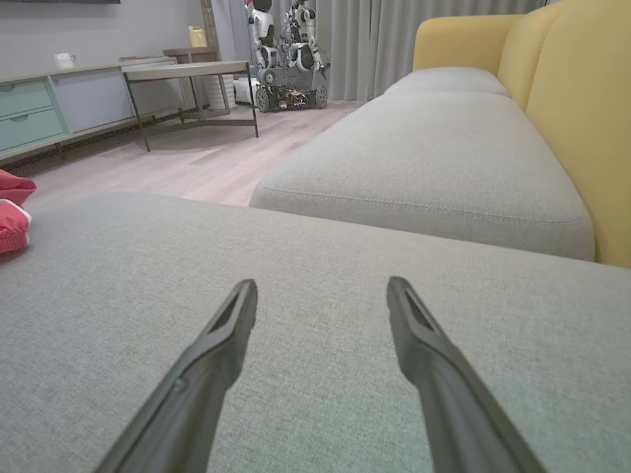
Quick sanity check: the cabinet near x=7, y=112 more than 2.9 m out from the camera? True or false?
False

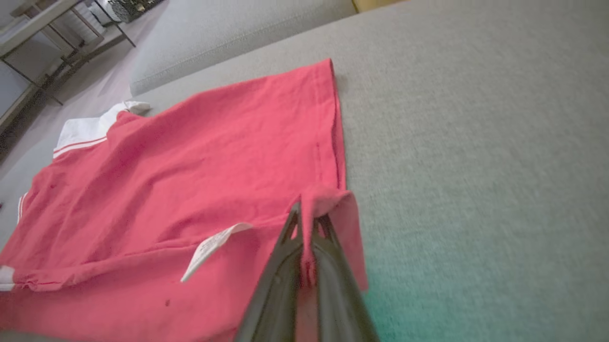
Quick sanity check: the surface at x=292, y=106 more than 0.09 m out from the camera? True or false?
True

